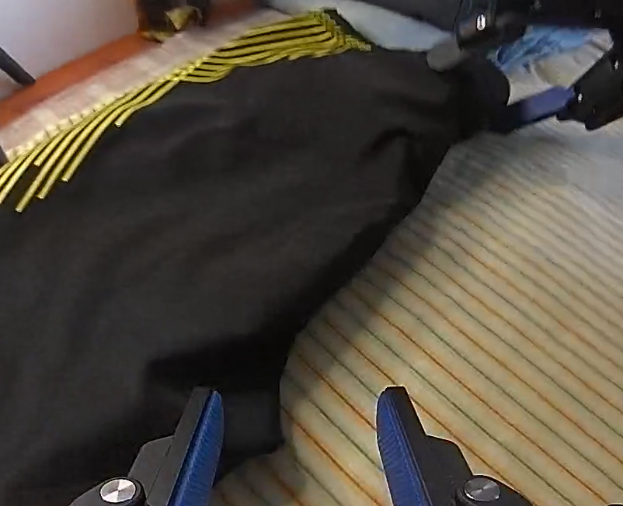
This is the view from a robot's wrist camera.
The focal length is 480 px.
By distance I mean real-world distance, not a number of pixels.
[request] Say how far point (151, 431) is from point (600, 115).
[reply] I'd say 29.2 cm.
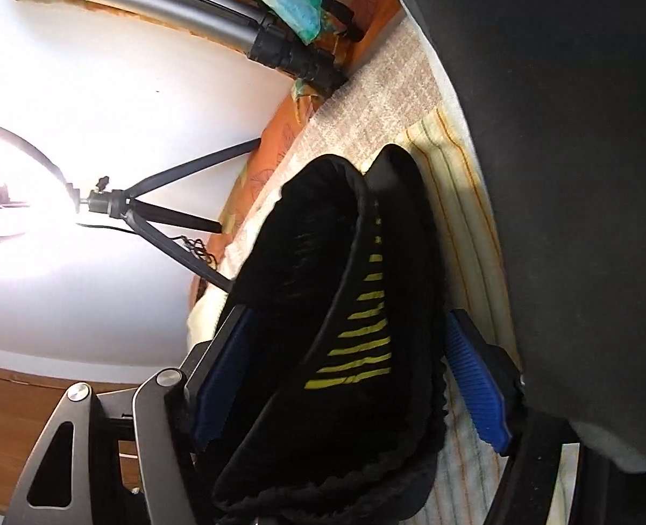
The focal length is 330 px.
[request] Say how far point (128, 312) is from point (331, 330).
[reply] I'd say 90.7 cm.
